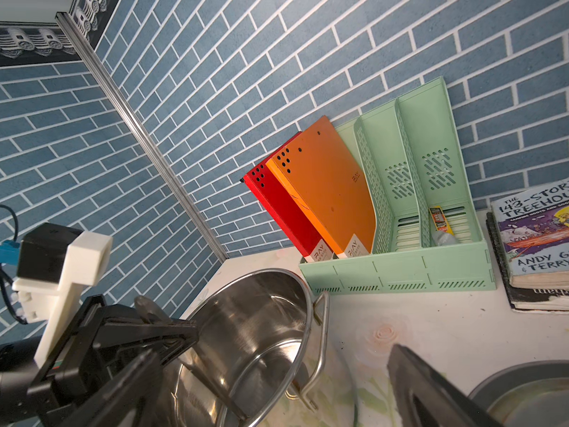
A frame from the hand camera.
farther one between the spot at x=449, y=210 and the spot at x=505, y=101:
the spot at x=449, y=210
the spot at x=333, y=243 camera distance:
0.47 meters
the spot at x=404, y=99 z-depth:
0.52 meters
